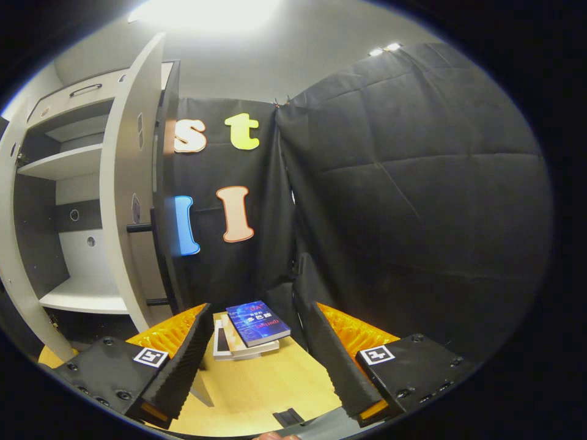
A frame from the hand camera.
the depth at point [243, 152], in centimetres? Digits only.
98.5
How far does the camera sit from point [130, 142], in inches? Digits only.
5.8
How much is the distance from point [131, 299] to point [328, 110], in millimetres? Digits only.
927
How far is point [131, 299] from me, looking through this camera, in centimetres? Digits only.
12.5
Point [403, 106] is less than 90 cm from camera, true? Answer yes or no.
Yes
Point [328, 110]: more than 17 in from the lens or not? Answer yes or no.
Yes
